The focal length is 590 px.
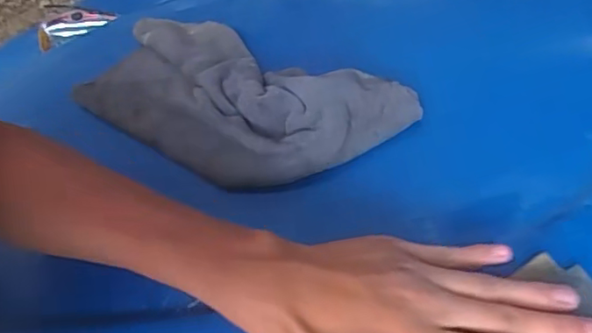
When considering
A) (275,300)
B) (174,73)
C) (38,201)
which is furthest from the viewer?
(174,73)

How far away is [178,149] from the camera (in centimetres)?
46.1

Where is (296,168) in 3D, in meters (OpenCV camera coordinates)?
(0.000, 0.001, 0.423)

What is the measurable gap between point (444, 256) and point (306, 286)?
3.43 inches

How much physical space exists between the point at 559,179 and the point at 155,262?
267 mm

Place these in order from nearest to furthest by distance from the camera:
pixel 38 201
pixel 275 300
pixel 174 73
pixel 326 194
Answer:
pixel 275 300 < pixel 38 201 < pixel 326 194 < pixel 174 73

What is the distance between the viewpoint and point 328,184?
0.42m

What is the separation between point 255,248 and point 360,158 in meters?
0.13

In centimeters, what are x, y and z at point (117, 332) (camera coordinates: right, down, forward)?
(-11.6, 10.7, 38.1)

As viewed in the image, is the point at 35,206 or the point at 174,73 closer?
the point at 35,206

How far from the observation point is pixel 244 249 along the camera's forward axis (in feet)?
1.08

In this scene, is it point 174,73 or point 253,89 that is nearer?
point 253,89

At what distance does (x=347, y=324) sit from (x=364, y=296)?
1.8 cm

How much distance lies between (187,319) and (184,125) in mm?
164

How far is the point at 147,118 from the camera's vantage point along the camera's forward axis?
0.50 meters

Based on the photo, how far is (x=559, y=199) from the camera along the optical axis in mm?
387

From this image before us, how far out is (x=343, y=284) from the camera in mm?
322

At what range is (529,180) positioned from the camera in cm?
40.1

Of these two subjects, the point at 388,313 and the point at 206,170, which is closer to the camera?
the point at 388,313

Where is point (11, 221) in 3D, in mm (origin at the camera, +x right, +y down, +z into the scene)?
(-183, 35, 374)

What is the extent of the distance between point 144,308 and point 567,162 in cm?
29.9

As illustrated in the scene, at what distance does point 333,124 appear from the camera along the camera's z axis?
0.43 m

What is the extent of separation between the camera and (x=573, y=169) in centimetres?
40.1
